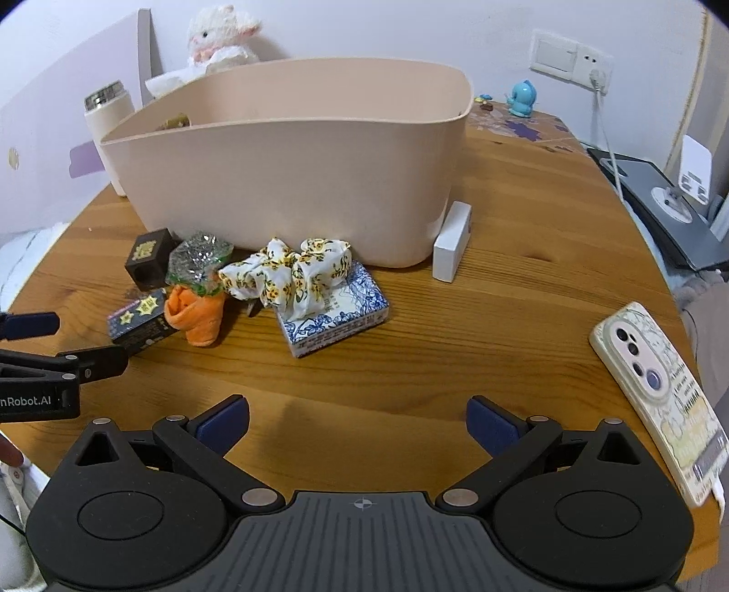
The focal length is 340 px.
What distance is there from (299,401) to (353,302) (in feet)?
0.212

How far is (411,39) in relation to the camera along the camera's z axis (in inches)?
17.91

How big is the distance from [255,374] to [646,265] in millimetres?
364

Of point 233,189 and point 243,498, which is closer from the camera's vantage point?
point 243,498

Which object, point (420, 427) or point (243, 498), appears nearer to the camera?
point (243, 498)

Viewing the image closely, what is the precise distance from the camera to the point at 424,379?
19.3 cm

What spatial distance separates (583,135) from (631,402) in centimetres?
61.9

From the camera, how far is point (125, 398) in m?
0.185

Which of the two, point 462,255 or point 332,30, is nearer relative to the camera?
point 462,255

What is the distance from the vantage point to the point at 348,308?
0.196 m

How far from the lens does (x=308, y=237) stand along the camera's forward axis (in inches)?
8.68

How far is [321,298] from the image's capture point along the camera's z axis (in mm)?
188

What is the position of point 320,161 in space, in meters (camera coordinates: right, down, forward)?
(-0.023, -0.088, 0.175)

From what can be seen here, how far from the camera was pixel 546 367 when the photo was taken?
193mm

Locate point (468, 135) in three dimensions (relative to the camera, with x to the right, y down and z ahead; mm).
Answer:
(145, -250, 398)

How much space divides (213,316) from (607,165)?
0.645 meters

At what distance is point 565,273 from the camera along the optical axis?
0.795 ft
